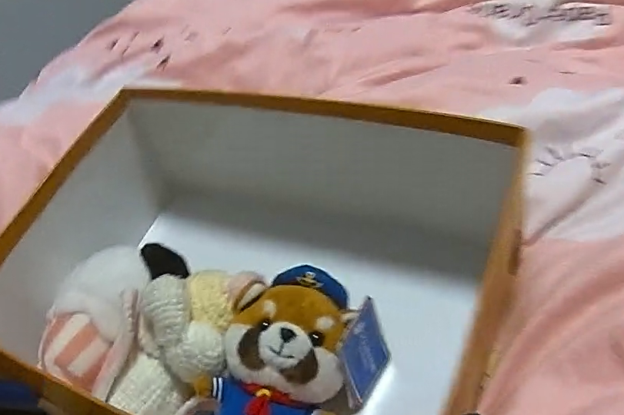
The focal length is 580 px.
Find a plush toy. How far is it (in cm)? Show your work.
Location: (283, 367)
Edges: (224, 337), (335, 394)
Span in the image = √((335 − 224)² + (394 − 337)²) = 125 px
True span ≈ 6.8 cm
Depth = focal length × true span / span in the image = 580 × 6.8 / 125 = 31.6 cm
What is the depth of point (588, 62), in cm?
51.8
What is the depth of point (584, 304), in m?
0.295
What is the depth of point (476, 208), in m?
0.356
